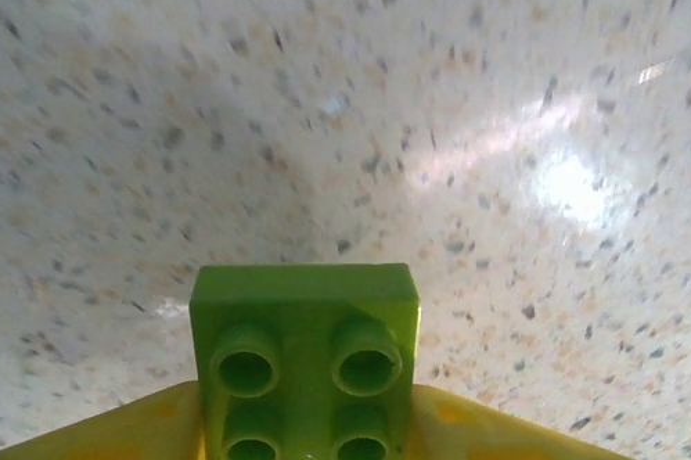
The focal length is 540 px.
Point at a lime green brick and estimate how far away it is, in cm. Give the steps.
Pixel: (306, 348)
Edges: (204, 407), (409, 407)
Span in pixels = 409 - 204 = 205 px
Actual span: about 3.0 cm
Depth = focal length * actual span / span in pixels = 540 * 3.0 / 205 = 7.9 cm
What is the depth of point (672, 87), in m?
0.10
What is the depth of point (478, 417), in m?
0.08
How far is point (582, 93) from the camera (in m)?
0.10
